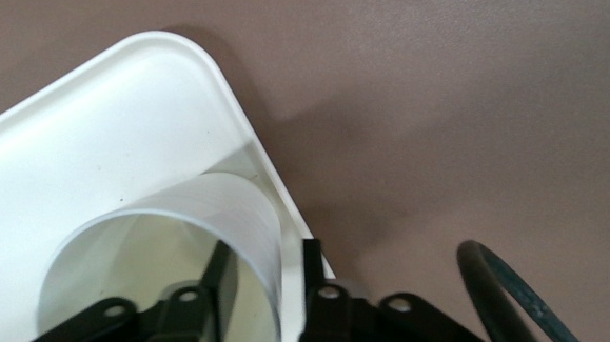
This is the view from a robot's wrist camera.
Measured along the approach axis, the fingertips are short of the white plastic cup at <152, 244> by 1 inch.
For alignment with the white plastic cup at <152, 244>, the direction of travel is left.
